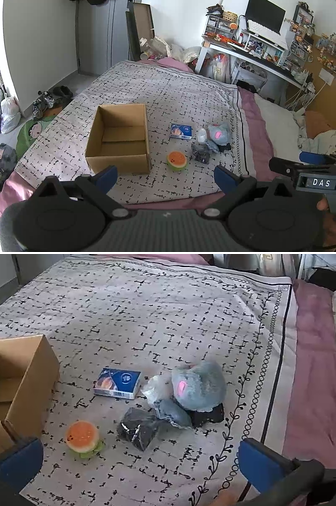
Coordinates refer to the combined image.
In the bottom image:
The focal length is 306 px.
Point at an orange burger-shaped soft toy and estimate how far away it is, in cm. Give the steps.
Position in the image: (83, 437)
Endpoints: (73, 451), (93, 424)
Span in pixels = √((93 - 73)² + (451 - 424)²) = 34 px
Actual span ≈ 4.7 cm
Depth = focal length · actual span / span in pixels = 306 · 4.7 / 34 = 42.3 cm
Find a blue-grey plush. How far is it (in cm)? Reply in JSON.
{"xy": [198, 385], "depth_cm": 41.4}
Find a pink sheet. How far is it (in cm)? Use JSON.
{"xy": [314, 358], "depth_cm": 51.1}
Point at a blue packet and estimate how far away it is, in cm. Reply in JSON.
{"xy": [117, 383], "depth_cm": 48.8}
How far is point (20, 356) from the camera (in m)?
0.526
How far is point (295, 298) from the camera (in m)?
0.685
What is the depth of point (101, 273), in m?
0.857
